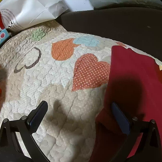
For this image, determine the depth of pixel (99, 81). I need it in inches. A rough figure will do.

6 in

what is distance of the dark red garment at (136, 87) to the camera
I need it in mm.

111 mm

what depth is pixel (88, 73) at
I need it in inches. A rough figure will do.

6 in

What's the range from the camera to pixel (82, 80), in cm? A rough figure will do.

15 cm

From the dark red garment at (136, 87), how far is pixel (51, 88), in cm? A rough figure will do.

16 cm

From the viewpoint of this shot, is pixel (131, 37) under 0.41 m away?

Yes

